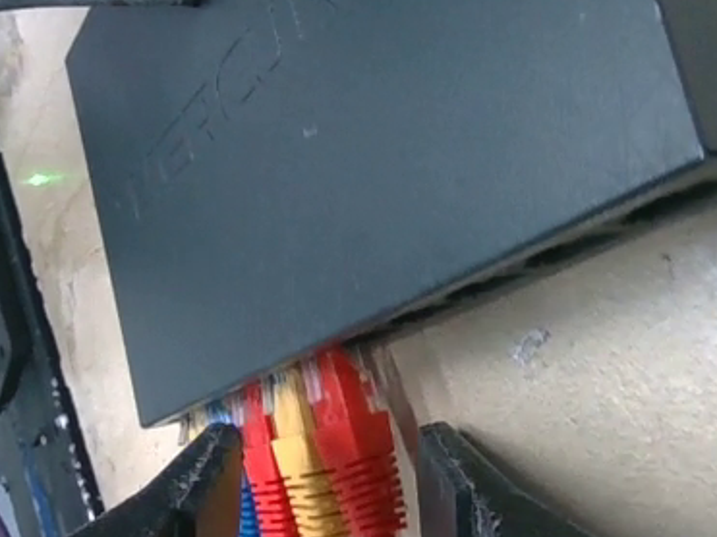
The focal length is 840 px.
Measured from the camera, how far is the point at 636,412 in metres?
0.12

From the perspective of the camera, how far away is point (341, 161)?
124 mm

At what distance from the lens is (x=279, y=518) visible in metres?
0.16

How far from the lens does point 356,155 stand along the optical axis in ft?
0.40

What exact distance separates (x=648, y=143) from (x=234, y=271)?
0.09m

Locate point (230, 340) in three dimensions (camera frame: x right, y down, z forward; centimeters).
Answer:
(-2.4, 1.4, 15.9)

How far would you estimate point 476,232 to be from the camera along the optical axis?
4.01 inches

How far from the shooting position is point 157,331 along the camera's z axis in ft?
0.61

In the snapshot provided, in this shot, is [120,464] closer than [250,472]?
No

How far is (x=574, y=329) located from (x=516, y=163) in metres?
0.04

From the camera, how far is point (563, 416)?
0.13 m

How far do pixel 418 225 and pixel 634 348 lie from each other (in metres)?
0.04

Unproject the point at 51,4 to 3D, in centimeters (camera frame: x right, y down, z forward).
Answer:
(-5.6, -4.8, 15.6)

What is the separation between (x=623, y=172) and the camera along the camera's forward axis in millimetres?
85

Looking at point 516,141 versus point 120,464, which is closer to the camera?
point 516,141

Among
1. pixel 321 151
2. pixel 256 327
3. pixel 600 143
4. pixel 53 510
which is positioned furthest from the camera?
pixel 53 510

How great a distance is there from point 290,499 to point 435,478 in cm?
4.2

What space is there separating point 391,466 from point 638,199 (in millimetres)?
83

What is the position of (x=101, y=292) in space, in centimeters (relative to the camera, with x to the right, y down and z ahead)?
(-9.1, 0.9, 29.6)

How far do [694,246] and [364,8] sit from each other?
2.13 inches

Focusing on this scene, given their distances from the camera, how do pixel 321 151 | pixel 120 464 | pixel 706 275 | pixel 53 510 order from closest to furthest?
pixel 706 275 < pixel 321 151 < pixel 120 464 < pixel 53 510

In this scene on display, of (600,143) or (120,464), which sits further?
(120,464)

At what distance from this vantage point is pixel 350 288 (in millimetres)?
125
